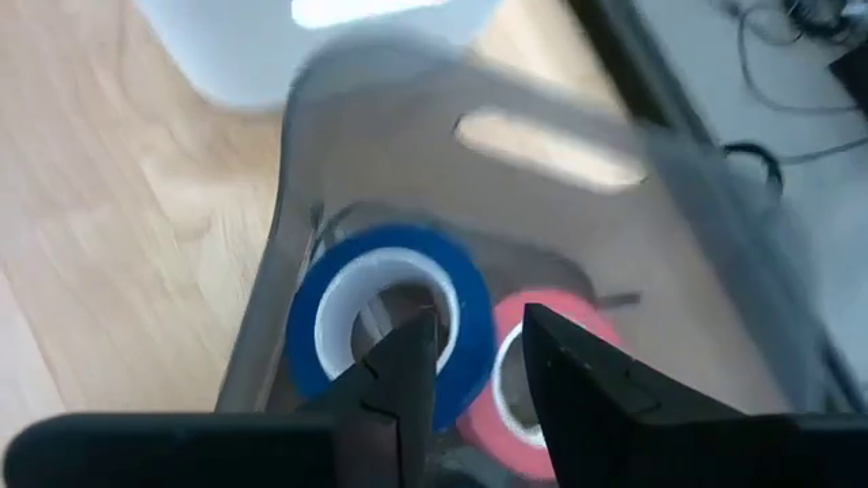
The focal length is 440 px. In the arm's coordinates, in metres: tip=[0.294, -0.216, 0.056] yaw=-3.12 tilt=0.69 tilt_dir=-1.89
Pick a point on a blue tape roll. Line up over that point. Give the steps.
Blue tape roll: at (396, 255)
Where the gripper would land: (464, 326)
Gap right in the image ≈ -0.018 m
Gap up in the image ≈ 0.021 m
Image right, in the arm's axes = (cos(yaw), sin(yaw)) = (cos(-3.12), sin(-3.12)) = (-1.000, -0.022)
Image up, in the arm's axes = (-sin(yaw), cos(yaw)) = (0.022, -1.000)
Move = gap right × image right + gap up × image up = -0.018 × (-1.000, -0.022) + 0.021 × (0.022, -1.000) = (0.018, -0.021) m
New position = tip + move = (0.294, -0.216) + (0.018, -0.021) = (0.312, -0.237) m
Length of the move = √(0.018² + (-0.021)²) = 0.028 m
Lined up to begin with (within 0.02 m)? 0.028 ≥ 0.02, so no
